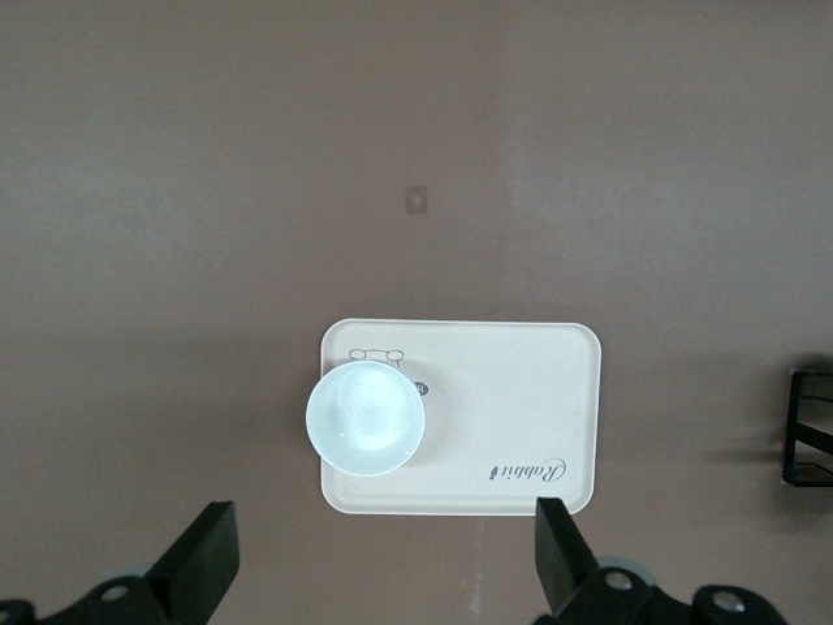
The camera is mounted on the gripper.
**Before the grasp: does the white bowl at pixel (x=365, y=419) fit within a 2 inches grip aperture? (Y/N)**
N.

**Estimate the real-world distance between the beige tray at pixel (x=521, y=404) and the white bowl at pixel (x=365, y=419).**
6.9 inches.

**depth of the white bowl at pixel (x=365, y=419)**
21.6 inches.

